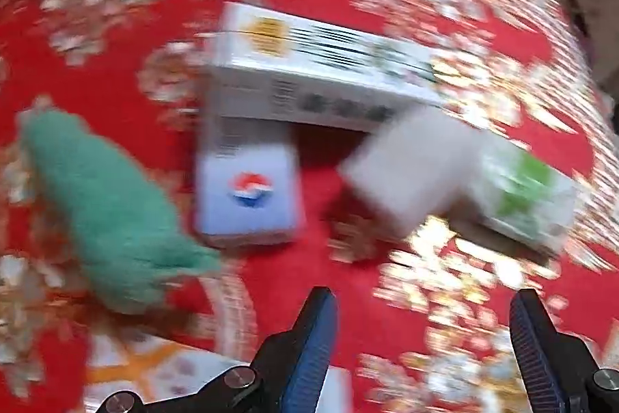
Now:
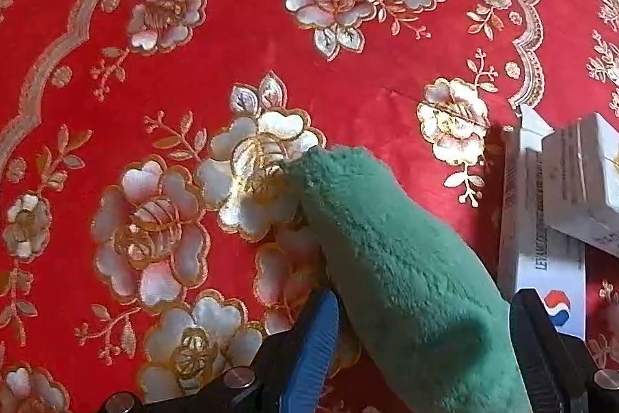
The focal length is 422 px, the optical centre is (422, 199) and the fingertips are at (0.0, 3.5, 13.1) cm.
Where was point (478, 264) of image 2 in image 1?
[126, 162]
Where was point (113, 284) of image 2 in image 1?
out of view
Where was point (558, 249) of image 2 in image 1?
[254, 136]
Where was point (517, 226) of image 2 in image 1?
[207, 130]
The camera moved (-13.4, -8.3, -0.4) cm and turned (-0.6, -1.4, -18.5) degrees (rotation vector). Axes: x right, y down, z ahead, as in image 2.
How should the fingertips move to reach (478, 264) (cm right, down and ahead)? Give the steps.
Match in image 1: (126, 162)
Lens distortion: too large to triangulate
Depth by eye ~ 14.7 cm
Right of the camera = (x - centre x) * depth / focal length = (478 - 422) * 14.7 / 422 = 2.0 cm
Down from the camera = (y - centre y) * depth / focal length = (264 - 199) * 14.7 / 422 = 2.3 cm
From the fingertips = (right, down, depth) - fingertips = (2.0, 2.3, 14.7) - (0.0, 3.5, 13.1) = (2.0, -1.2, 1.6) cm
Would closing now pinch that exact spot? no
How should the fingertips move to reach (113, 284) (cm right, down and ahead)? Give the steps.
Match in image 1: out of view, so can't triangulate
Depth by eye ~ 13.6 cm
Right of the camera ~ -12.6 cm
Down from the camera ~ 3.5 cm
From the fingertips = (right, down, depth) - fingertips = (-12.6, 3.5, 13.6) - (0.0, 3.5, 13.1) = (-12.6, 0.0, 0.5) cm
Would closing now pinch that exact spot? no
